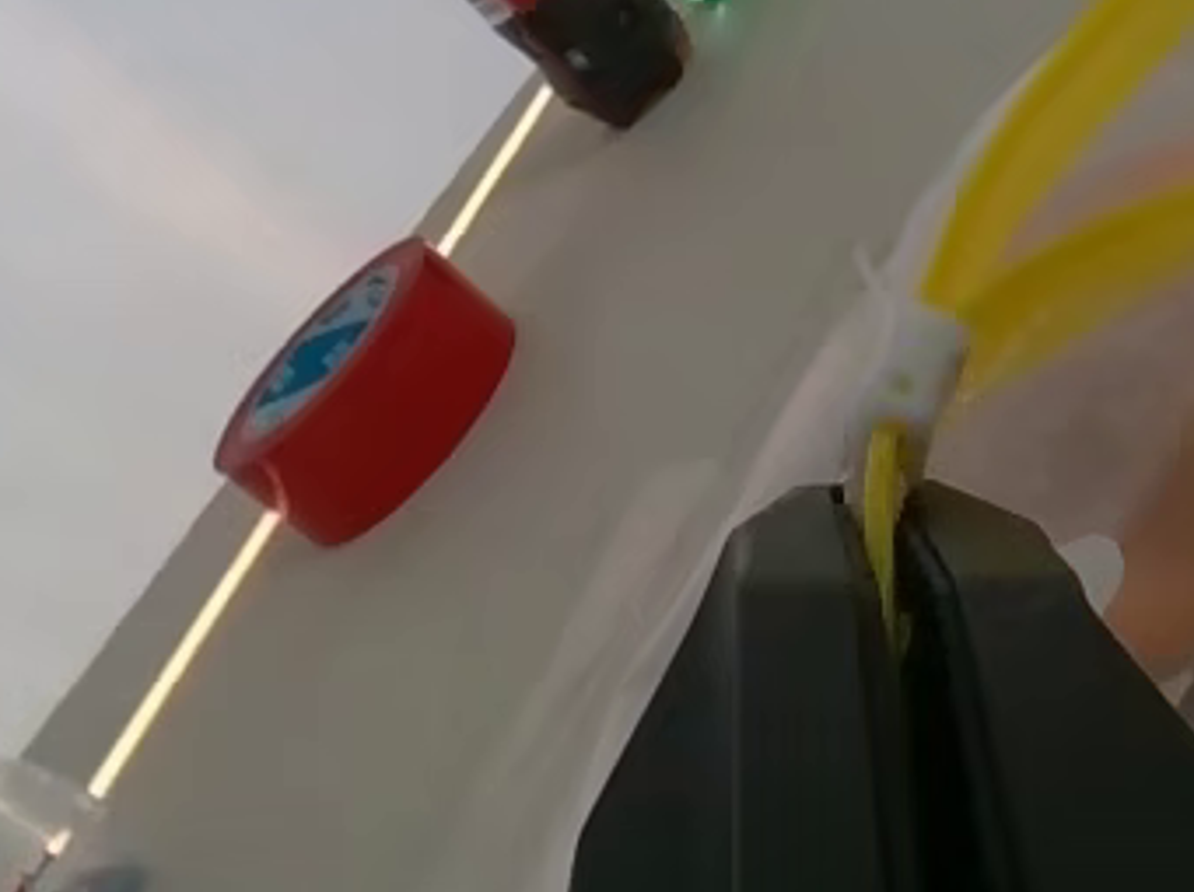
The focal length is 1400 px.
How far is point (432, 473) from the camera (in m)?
0.476
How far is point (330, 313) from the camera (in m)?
0.527
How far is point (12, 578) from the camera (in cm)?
77.9
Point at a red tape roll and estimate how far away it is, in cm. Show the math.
Position in the image: (386, 376)
Endpoints: (276, 506), (467, 283)
Size in pixels = √((467 - 276)² + (506 - 283)²) = 294 px
Actual size ≈ 10.2 cm
Distance from the camera = focal length × actual size / size in pixels = 1400 × 10.2 / 294 = 48.6 cm
